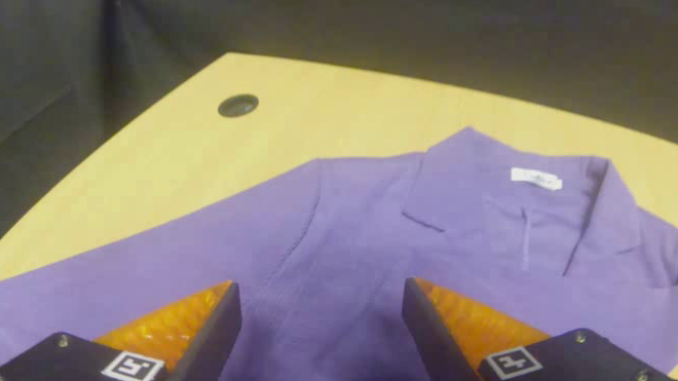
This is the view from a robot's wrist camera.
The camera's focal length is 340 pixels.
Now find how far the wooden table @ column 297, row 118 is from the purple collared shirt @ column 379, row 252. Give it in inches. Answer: Approximately 8 inches.
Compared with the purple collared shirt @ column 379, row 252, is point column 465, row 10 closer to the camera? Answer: no
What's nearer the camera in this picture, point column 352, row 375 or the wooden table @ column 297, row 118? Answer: Pretty sure it's point column 352, row 375.
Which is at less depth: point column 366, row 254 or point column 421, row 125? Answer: Point column 366, row 254, by the look of it.
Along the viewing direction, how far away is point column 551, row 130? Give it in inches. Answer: I'd say 12 inches.
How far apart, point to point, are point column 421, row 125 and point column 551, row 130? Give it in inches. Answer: Approximately 6 inches.
